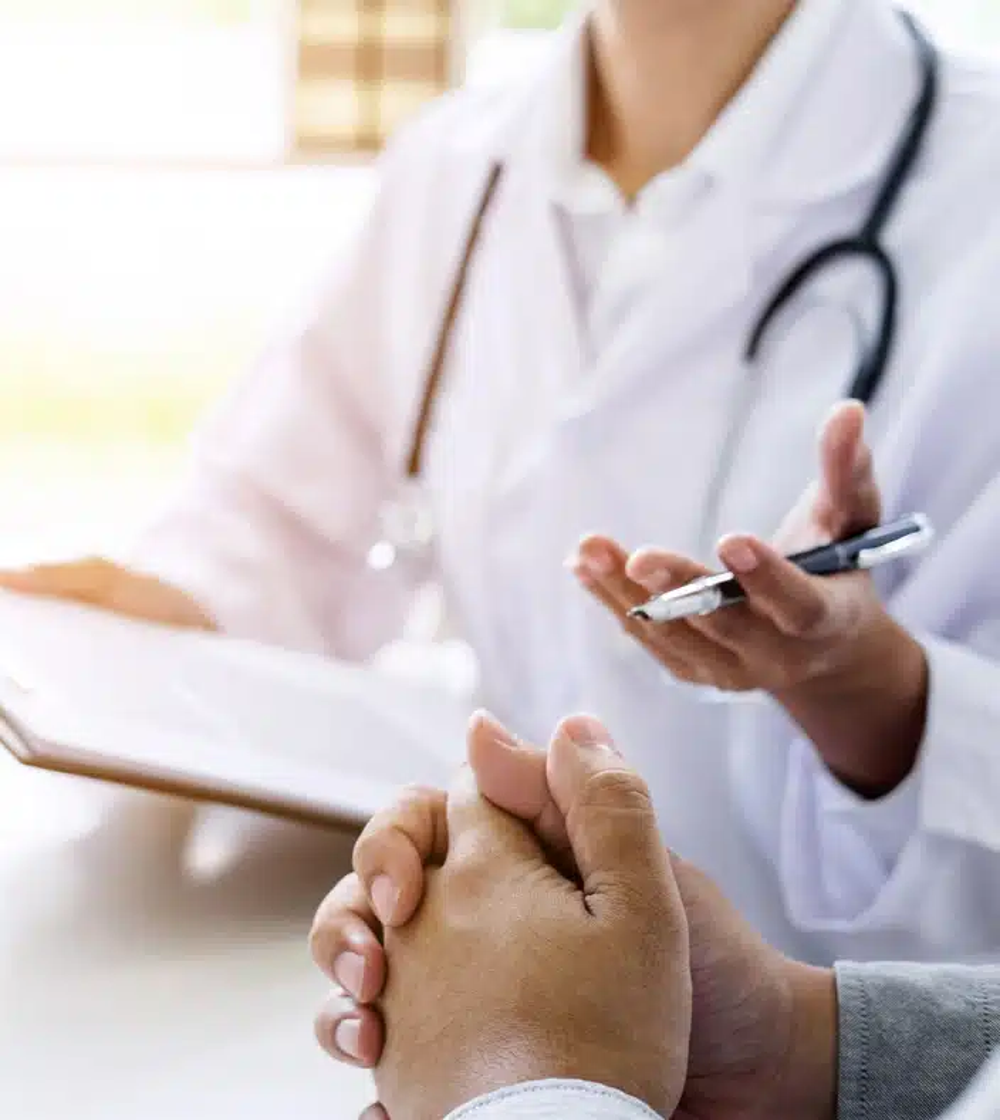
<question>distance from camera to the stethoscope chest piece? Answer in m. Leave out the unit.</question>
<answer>1.238</answer>
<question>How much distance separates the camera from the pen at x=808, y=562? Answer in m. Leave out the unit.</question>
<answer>0.861</answer>
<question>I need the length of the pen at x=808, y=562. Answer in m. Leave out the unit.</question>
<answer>0.128</answer>
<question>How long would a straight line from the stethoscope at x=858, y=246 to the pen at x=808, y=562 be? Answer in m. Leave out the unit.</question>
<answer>0.253</answer>
